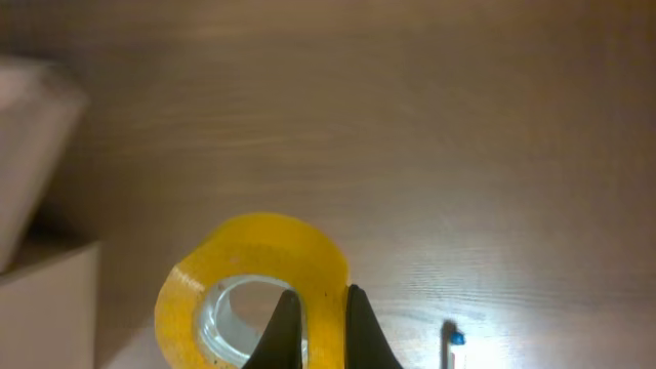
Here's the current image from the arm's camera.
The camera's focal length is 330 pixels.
**Question:** Let me check the distance from the spot at (308, 177) to the spot at (137, 212).
a) 162 millimeters
b) 328 millimeters
c) 80 millimeters
**Answer:** a) 162 millimeters

**Question:** Let me check the distance from the spot at (65, 206) to the spot at (383, 43).
a) 600 millimeters
b) 330 millimeters
**Answer:** b) 330 millimeters

**Question:** Let me check the distance from the spot at (358, 335) to the spot at (504, 144).
a) 298 millimeters
b) 176 millimeters
**Answer:** a) 298 millimeters

**Question:** How far is the spot at (137, 212) from where the picture was taken?
a) 495 millimeters
b) 191 millimeters
c) 308 millimeters
**Answer:** c) 308 millimeters

**Question:** Give me the range from the camera to the spot at (308, 177).
a) 518 millimeters
b) 308 millimeters
**Answer:** b) 308 millimeters

**Question:** Camera-to-spot at (104, 311) range?
a) 314 millimeters
b) 644 millimeters
**Answer:** a) 314 millimeters

